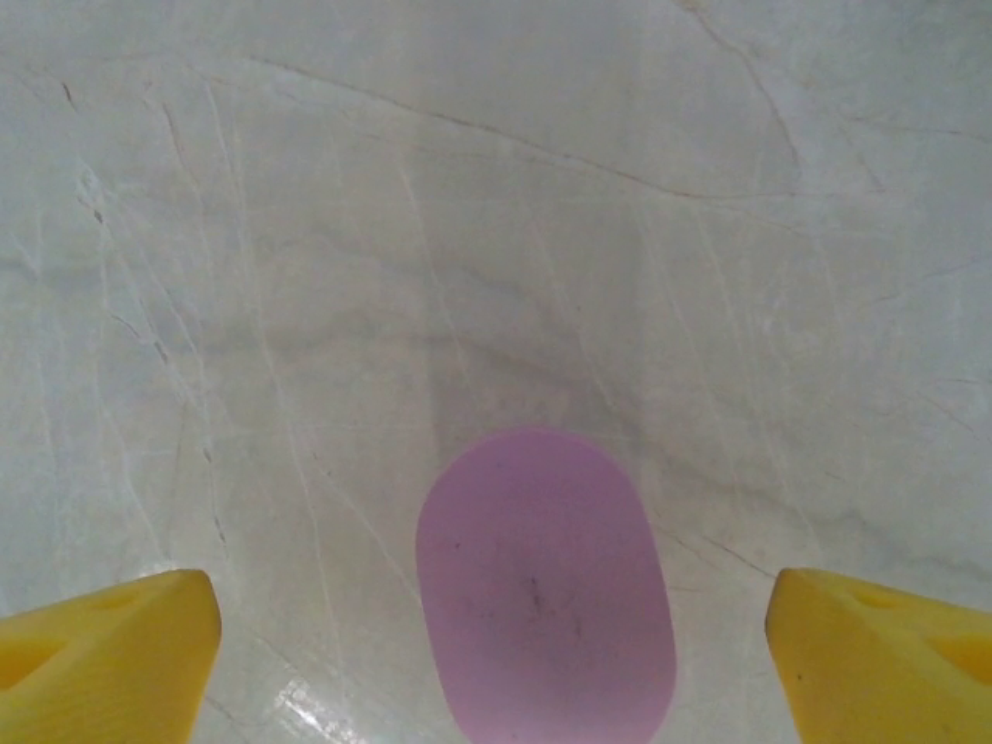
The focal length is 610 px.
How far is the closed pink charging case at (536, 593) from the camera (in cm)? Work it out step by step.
Actual span ~ 3.9 cm
Endpoints: (424, 612), (660, 573)
Span in the image = sqrt((660 - 424)**2 + (612 - 573)**2) = 239 px
Depth = focal length * actual span / span in the image = 610 * 3.9 / 239 = 10.0 cm
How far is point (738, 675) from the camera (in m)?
0.123
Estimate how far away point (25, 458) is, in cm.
12.8
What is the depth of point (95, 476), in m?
0.127
